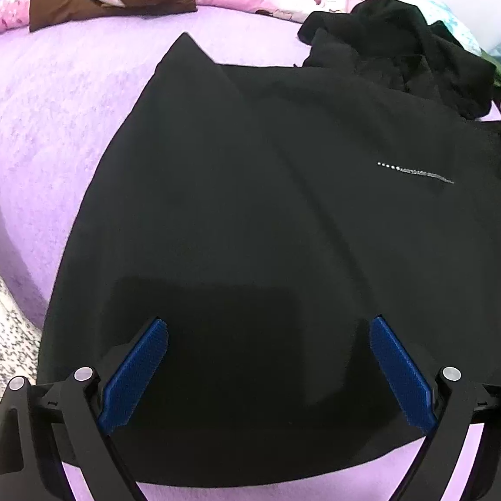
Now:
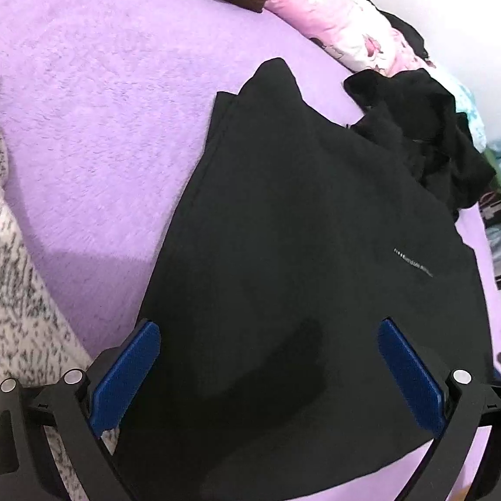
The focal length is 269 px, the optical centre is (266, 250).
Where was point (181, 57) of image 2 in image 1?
[119, 76]
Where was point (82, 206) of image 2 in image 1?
[44, 213]
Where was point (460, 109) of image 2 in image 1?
[434, 19]
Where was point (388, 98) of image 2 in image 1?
[345, 31]
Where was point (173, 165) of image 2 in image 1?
hidden
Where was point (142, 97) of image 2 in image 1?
[87, 119]
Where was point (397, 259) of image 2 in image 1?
[390, 171]
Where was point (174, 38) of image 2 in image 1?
[112, 65]
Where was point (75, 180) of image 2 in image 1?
[39, 197]
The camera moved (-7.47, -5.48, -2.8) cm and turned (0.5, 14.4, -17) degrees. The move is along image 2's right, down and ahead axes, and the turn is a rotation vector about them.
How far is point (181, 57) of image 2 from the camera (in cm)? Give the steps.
Same point in image 1: (119, 76)
Lens distortion: too large to triangulate
Estimated depth ≈ 23.6 cm
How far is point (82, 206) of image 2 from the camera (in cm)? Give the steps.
Same point in image 1: (44, 213)
Lens distortion: too large to triangulate
Estimated depth ≈ 13.8 cm
